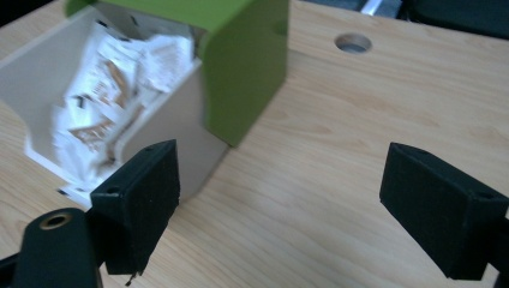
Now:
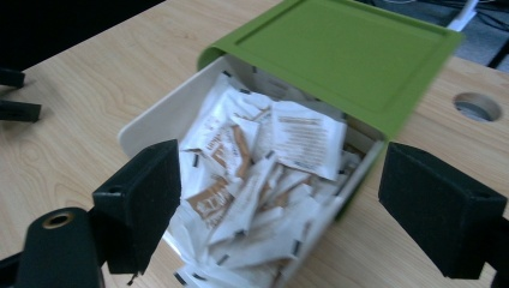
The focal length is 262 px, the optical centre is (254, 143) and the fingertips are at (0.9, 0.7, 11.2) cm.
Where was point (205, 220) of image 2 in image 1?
[86, 144]
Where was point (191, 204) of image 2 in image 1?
[72, 133]
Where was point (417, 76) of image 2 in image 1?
out of view
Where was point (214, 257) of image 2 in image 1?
[102, 177]
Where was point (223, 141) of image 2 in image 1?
[103, 79]
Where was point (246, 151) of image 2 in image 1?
[124, 84]
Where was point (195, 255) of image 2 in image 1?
[79, 175]
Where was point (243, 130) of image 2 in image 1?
[119, 67]
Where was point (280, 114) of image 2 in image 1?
[151, 49]
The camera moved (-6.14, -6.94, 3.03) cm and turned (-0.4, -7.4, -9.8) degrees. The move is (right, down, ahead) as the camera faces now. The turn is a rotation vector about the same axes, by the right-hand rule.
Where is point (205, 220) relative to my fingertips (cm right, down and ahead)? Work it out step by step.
Match in image 1: (86, 144)
Lens distortion: small
With the camera's turn undone = (86, 144) rotated by (0.4, 7.4, 9.8) degrees = (132, 118)
Disparity in y = 118 - 220 = -102 px
Pixels from centre = 118 - 143 = -25 px
Depth = (focal length · move down - pixels from centre · move ahead) / disparity = (262 · (-6.94) - (-25) · 3.03) / (-102) = (-1818.28 - (-75.75)) / (-102) = -1742.53 / (-102) = 17.1 cm
Right of the camera = (x - centre x) · depth / focal length = (205 - 254) · 17.1 / 262 = -3.2 cm
Down from the camera = (y - centre y) · depth / focal length = (220 - 143) · 17.1 / 262 = 5.0 cm
Offset = (right, down, depth) - fingertips = (-3.2, 5.0, 17.1) - (0.9, 0.7, 11.2) = (-4.1, 4.3, 5.9) cm
Would the fingertips close on that exact spot? no
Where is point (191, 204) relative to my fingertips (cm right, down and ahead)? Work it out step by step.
Match in image 1: (72, 133)
Lens distortion: small
With the camera's turn undone = (72, 133) rotated by (0.4, 7.4, 9.8) degrees = (122, 106)
Disparity in y = 106 - 204 = -98 px
Pixels from centre = 106 - 143 = -37 px
Depth = (focal length · move down - pixels from centre · move ahead) / disparity = (262 · (-6.94) - (-37) · 3.03) / (-98) = (-1818.28 - (-112.11)) / (-98) = -1706.17 / (-98) = 17.4 cm
Right of the camera = (x - centre x) · depth / focal length = (191 - 254) · 17.4 / 262 = -4.2 cm
Down from the camera = (y - centre y) · depth / focal length = (204 - 143) · 17.4 / 262 = 4.1 cm
Offset = (right, down, depth) - fingertips = (-4.2, 4.1, 17.4) - (0.9, 0.7, 11.2) = (-5.1, 3.4, 6.2) cm
Would the fingertips close on that exact spot? no
